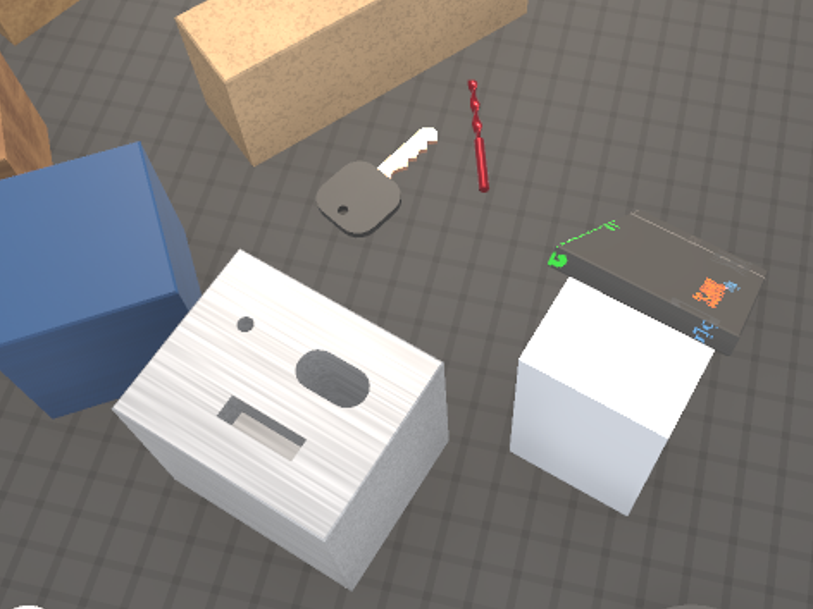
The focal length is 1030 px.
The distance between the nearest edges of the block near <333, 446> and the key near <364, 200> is 4.8 cm.
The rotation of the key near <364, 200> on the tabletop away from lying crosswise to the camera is 46°.
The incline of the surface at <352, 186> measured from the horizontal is 0°.
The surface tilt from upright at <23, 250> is 90°.
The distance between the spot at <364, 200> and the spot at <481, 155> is 4.8 cm.
